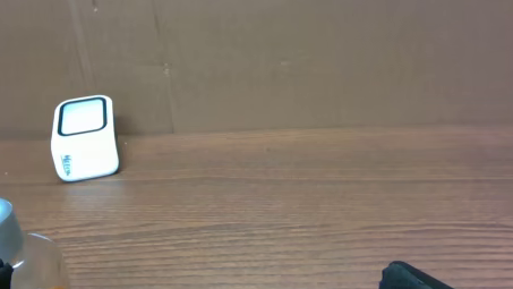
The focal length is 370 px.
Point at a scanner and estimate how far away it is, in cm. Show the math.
Location: (85, 138)
Edges: (51, 142), (115, 134)
Size in the image = sqrt((115 - 51)^2 + (142 - 134)^2) = 64 px
Physical size ≈ 8.9 cm
Depth = focal length * physical size / size in the image = 370 * 8.9 / 64 = 51.5 cm
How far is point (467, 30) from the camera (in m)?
0.506
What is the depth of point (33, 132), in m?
0.712
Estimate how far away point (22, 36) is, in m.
0.628
